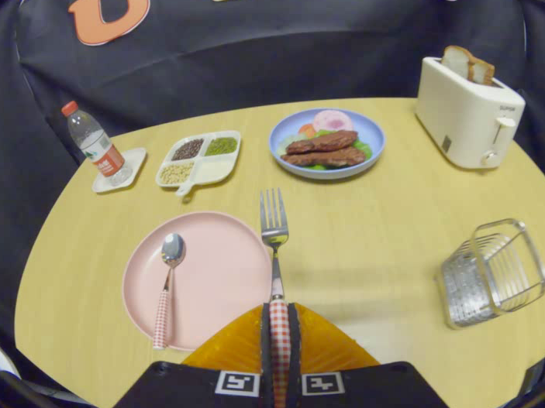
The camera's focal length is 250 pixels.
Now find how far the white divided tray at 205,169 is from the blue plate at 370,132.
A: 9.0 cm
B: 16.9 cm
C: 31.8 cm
C

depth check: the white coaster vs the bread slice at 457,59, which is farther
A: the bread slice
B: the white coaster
B

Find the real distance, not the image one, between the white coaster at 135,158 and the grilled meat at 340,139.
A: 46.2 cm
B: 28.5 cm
A

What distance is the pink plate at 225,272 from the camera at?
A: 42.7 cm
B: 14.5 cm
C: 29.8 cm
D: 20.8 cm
C

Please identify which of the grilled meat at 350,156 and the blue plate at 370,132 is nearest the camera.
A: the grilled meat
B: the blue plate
A

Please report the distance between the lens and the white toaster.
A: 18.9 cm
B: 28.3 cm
B

